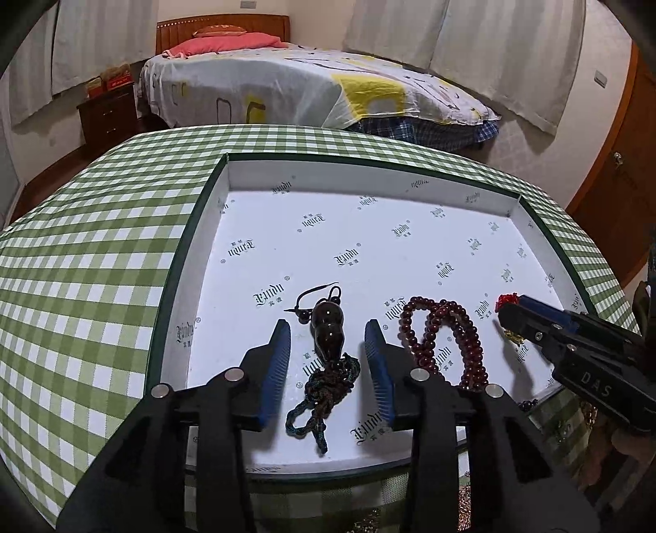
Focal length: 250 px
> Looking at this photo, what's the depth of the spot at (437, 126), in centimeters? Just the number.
67.7
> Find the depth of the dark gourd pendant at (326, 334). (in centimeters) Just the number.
12.1
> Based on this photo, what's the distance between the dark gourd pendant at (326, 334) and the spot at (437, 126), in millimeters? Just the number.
816
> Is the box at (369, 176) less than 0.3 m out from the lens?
Yes.
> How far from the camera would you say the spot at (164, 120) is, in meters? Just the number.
1.046
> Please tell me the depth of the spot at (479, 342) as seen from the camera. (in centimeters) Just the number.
13.3
